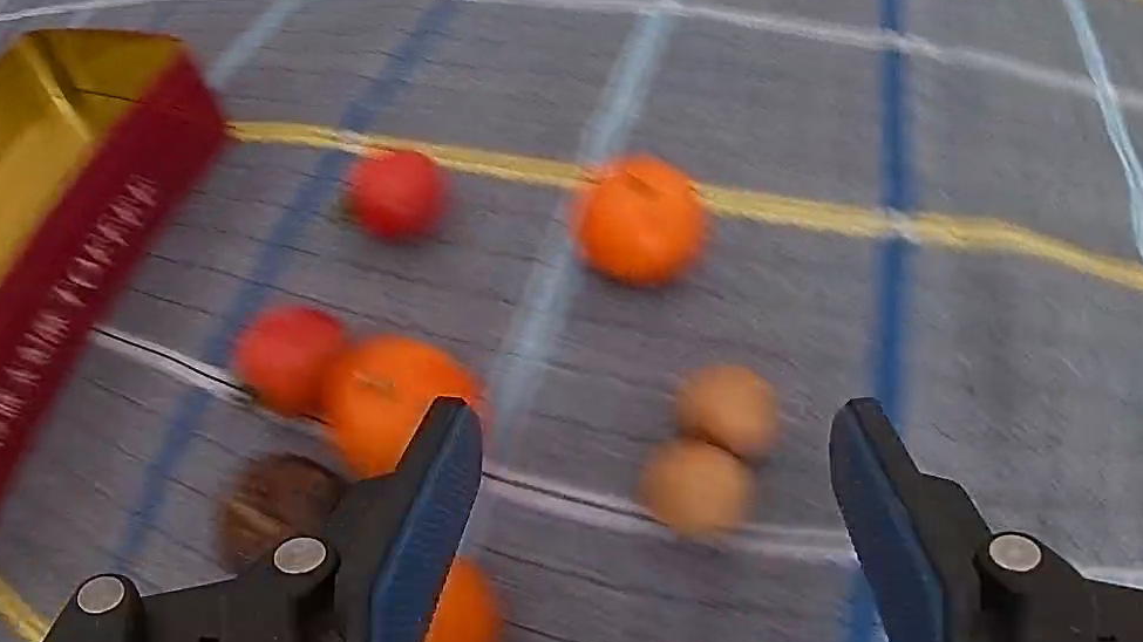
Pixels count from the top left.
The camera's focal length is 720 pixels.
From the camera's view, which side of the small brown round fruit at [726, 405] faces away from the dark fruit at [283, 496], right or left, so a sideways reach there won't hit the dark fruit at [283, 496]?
right
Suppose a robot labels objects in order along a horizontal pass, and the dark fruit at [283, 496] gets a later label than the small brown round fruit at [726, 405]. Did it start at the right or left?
right
